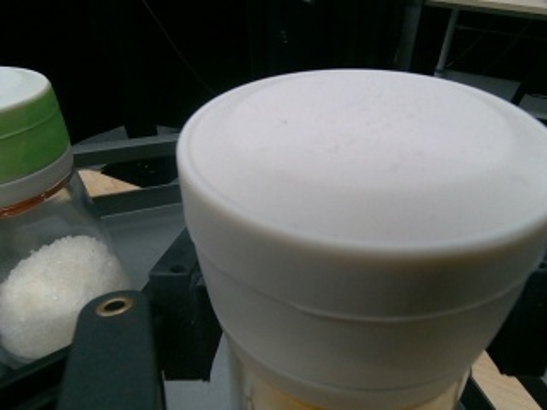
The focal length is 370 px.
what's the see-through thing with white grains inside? a glass jar
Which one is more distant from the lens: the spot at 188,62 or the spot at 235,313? spot at 188,62
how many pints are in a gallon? there are 8 pints in a gallon.
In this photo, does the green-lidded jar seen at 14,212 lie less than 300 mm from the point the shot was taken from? Yes.
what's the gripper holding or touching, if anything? a jar with a white lid
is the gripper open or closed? it looks partly open, with its jaws on either side of a jar.
